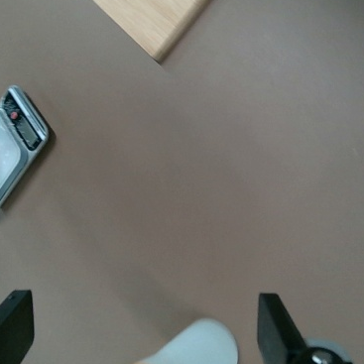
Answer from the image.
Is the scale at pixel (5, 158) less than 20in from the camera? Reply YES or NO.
NO
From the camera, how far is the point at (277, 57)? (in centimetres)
approx. 45.1cm
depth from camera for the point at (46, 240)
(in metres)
approx. 0.618m
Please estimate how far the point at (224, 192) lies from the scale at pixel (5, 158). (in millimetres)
approx. 385mm
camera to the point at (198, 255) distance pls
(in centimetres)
approx. 48.1cm
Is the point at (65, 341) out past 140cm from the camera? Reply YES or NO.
NO
